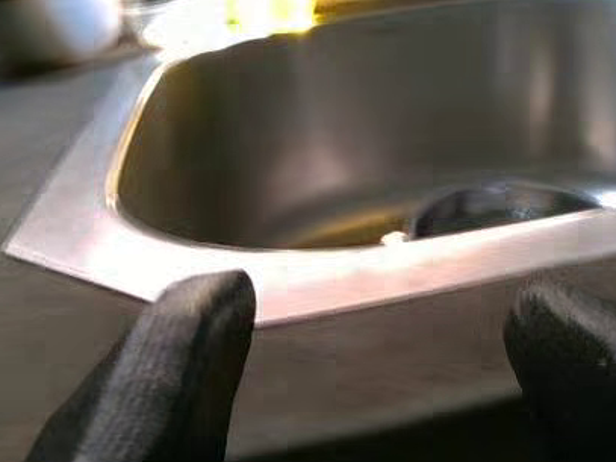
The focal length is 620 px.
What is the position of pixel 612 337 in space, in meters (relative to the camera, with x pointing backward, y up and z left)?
(-0.073, -0.013, -0.037)

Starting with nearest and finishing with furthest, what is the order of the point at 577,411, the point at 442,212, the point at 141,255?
1. the point at 577,411
2. the point at 141,255
3. the point at 442,212

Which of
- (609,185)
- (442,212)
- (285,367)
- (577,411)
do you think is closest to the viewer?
(577,411)

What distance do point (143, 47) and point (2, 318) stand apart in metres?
0.430

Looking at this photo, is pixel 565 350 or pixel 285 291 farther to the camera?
pixel 285 291

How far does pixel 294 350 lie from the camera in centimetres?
13.2

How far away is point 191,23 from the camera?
54.9 cm

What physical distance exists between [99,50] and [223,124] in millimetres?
121

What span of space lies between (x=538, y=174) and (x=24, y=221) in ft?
1.663

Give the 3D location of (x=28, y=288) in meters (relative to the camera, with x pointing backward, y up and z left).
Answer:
(-0.179, -0.016, 0.079)

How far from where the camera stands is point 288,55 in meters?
0.572

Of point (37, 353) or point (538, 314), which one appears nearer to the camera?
point (538, 314)

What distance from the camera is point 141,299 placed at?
163 millimetres

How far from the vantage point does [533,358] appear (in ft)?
0.309

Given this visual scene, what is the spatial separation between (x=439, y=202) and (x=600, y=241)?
0.330 metres

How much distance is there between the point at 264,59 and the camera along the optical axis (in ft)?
1.843

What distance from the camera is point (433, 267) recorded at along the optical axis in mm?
152

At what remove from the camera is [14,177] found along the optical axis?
279mm

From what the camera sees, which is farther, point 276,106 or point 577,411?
point 276,106

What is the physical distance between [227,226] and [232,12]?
0.202 meters

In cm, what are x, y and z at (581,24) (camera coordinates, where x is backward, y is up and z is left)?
(-54.9, 18.6, -24.7)

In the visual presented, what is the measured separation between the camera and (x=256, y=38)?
21.91 inches
